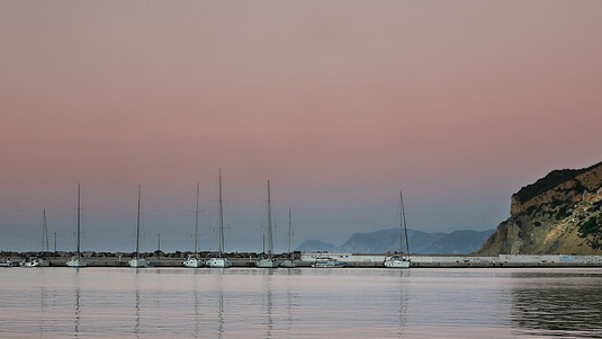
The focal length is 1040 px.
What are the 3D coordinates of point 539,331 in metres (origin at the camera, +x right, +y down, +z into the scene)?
(10.67, 7.25, 46.20)

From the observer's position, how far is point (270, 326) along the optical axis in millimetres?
51594

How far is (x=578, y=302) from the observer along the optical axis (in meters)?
70.5

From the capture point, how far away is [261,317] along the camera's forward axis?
58.7 m

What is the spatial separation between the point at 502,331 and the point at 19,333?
849 inches

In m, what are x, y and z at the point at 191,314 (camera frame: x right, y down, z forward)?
(-6.33, 8.43, 60.30)

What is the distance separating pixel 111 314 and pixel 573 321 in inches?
1024

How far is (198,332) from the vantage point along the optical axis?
4699 cm

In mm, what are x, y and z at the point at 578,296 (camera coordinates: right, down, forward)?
(21389, 9787, 79439)

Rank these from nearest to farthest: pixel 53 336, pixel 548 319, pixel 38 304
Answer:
pixel 53 336 < pixel 548 319 < pixel 38 304

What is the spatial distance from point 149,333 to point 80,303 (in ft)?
91.8

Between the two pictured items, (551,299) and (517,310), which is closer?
(517,310)

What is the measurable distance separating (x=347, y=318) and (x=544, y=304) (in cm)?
1762

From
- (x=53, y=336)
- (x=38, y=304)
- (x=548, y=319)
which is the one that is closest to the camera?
(x=53, y=336)

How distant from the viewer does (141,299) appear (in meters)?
79.8

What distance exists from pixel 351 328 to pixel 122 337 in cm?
1141

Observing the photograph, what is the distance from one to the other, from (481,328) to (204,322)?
1425 cm

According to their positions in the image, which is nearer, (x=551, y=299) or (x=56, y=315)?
(x=56, y=315)

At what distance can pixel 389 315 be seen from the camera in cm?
5920

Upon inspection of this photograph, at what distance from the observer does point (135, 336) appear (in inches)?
1774

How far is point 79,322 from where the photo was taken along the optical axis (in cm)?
5345

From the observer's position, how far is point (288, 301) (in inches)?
3036

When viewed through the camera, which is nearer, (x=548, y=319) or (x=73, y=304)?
(x=548, y=319)
